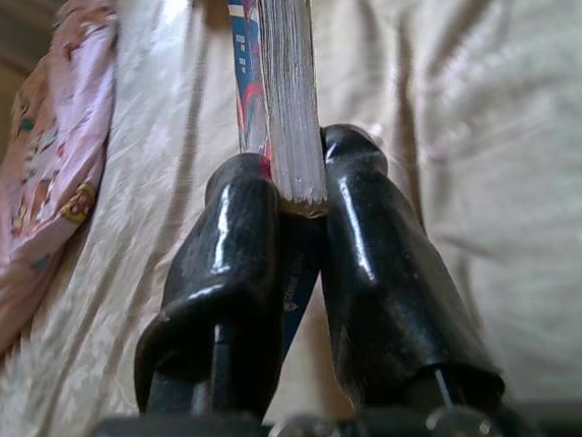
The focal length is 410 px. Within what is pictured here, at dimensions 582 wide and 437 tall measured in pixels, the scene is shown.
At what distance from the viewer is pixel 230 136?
0.477 m

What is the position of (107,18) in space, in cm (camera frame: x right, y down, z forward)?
(-45.8, -49.6, 99.0)

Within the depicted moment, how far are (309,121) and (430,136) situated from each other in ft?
0.755

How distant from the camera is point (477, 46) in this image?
0.943ft

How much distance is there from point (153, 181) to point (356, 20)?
0.345 m

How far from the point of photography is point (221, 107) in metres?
0.515

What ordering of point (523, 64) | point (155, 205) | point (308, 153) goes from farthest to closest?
point (155, 205) > point (523, 64) > point (308, 153)

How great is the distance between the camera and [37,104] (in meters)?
1.184

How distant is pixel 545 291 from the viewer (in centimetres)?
20.5

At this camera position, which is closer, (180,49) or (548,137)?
(548,137)

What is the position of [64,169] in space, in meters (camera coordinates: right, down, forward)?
(-0.398, -0.086, 0.702)

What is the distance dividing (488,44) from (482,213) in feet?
0.424

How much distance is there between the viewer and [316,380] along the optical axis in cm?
28.0

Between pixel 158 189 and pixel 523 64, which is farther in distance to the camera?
pixel 158 189

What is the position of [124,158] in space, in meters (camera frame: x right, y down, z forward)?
(-0.283, -0.102, 0.680)

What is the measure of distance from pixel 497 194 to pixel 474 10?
0.506 ft

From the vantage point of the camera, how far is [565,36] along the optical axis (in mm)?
248

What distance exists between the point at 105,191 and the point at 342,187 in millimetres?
701

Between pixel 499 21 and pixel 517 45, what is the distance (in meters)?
0.029

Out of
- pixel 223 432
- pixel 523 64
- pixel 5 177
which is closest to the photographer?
pixel 223 432

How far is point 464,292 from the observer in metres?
0.233

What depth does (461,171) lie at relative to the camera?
262 millimetres

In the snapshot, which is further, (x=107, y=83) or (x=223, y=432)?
(x=107, y=83)
